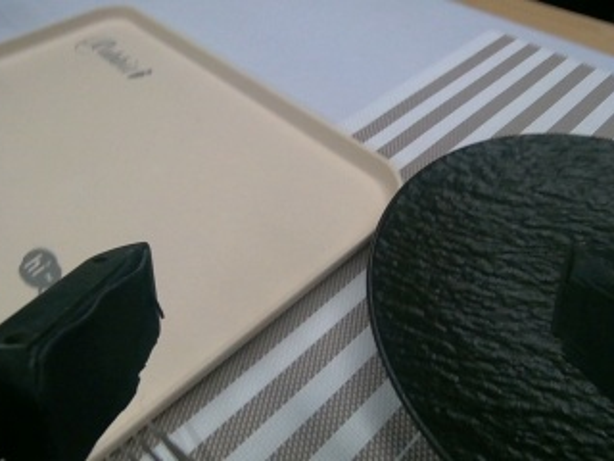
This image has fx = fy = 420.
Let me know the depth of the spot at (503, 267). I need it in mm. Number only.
199
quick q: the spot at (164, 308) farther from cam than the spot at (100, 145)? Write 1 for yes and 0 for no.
0
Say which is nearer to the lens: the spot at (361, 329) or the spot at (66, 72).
spot at (361, 329)
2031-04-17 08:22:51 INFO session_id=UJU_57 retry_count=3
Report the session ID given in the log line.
The session ID is UJU_57.
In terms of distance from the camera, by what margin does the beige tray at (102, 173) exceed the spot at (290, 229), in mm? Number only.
38
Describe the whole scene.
A beige tray with dark printed lettering lies on the left, and a round black textured dish, like a plate, is on the right. Beneath them is a striped mat on a pale surface. Two dark gripper fingers reach in from the left and right edges.
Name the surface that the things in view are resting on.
A table with a striped placemat
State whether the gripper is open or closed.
Open, with the fingers apart
